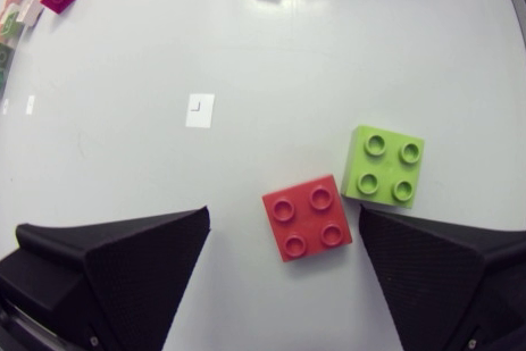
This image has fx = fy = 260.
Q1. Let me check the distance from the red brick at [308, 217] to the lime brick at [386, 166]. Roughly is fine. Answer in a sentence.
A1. The lime brick at [386, 166] lies at a distance from the red brick at [308, 217] of about 39 mm.

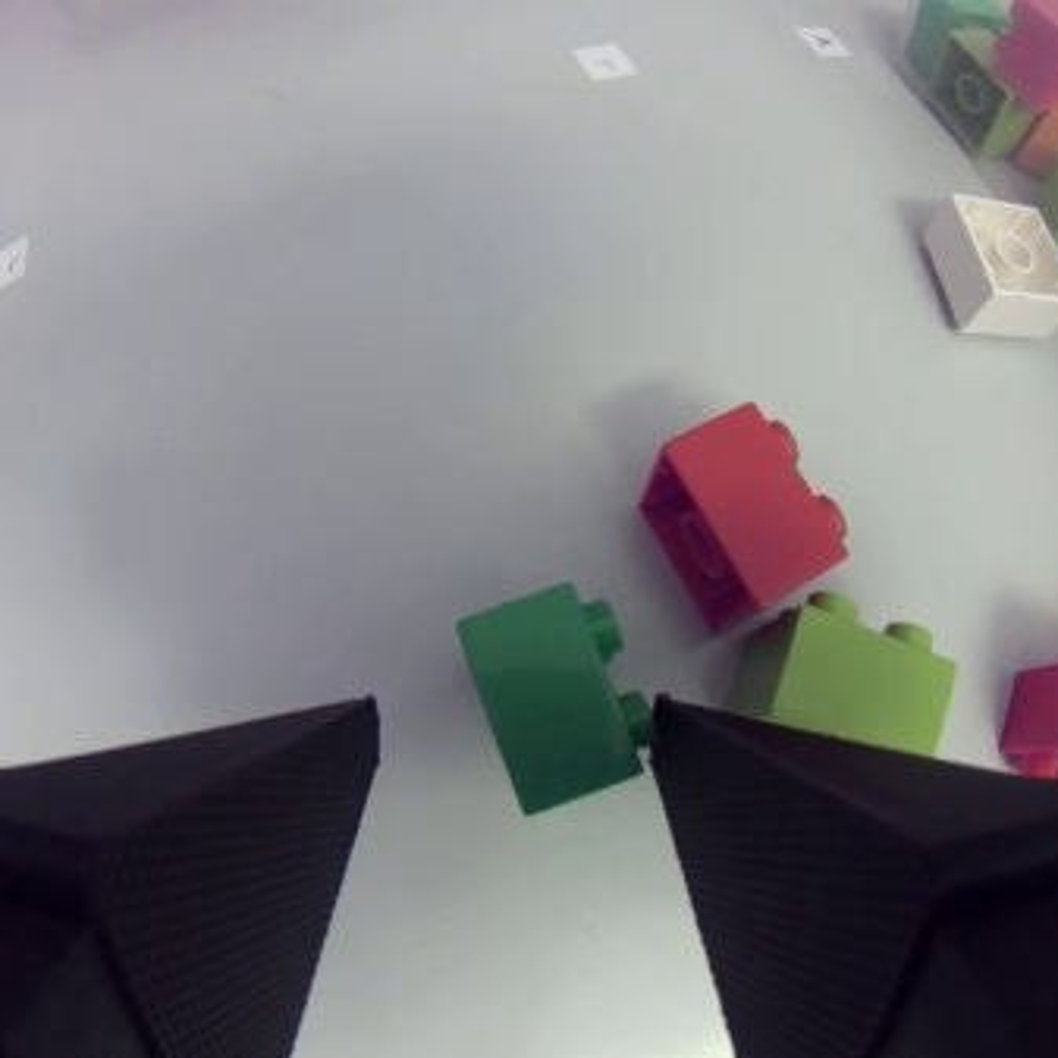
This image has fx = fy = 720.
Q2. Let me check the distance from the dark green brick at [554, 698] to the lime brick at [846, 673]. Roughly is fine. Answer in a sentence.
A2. The lime brick at [846, 673] lies at a distance from the dark green brick at [554, 698] of about 48 mm.

